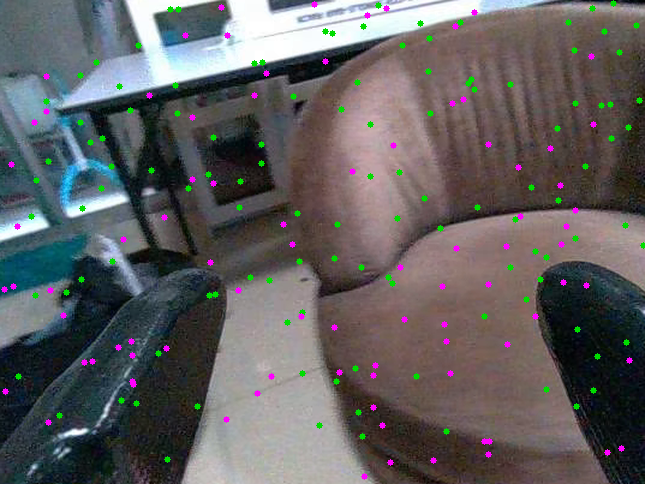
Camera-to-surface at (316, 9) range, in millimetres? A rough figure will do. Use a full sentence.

Along the camera's viewing axis, the surface at (316, 9) is 1294 mm out.

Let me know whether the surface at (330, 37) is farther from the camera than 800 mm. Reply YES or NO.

YES

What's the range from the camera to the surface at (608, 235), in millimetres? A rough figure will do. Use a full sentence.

The camera sees the surface at (608, 235) at a depth of 801 mm.

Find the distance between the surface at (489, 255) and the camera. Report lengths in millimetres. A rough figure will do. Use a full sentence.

The image puts the surface at (489, 255) at a depth of 806 mm.

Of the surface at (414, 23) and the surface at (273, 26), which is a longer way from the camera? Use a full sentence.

Between the surface at (414, 23) and the surface at (273, 26), the more distant from the lens is the surface at (273, 26).

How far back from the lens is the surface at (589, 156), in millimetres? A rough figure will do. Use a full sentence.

Seen from the camera, the surface at (589, 156) lies at a depth of 869 mm.

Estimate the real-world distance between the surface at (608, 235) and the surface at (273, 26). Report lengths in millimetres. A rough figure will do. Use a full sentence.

The real-world distance between the surface at (608, 235) and the surface at (273, 26) is approximately 964 mm.

